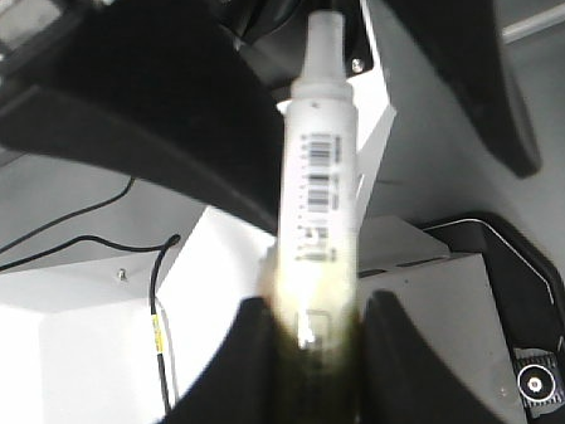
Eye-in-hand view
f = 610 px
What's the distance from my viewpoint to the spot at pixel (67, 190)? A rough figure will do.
155 centimeters
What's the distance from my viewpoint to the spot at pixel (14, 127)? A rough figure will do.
9 centimeters
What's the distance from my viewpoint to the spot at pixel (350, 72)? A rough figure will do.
41 centimeters
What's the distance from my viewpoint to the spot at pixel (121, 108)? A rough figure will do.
10 centimeters
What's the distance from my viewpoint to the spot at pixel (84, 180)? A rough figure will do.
153 centimeters
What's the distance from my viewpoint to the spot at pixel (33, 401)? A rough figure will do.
48 centimeters
